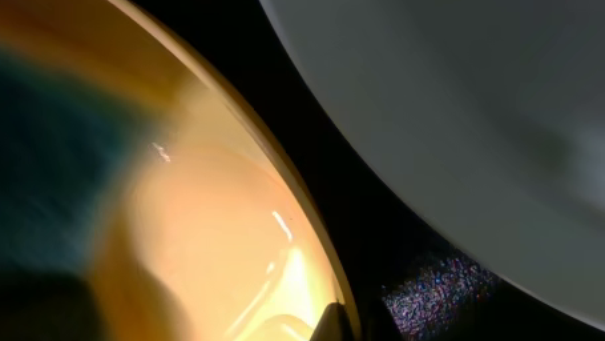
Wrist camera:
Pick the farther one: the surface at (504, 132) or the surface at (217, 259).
The surface at (217, 259).
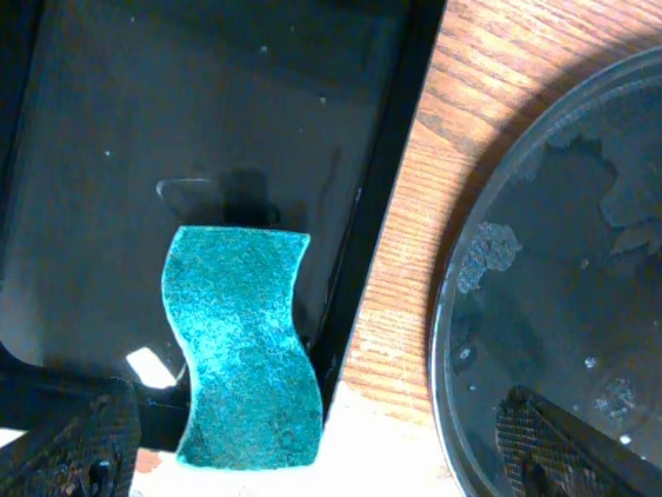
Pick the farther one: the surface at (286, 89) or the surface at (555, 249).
The surface at (555, 249).
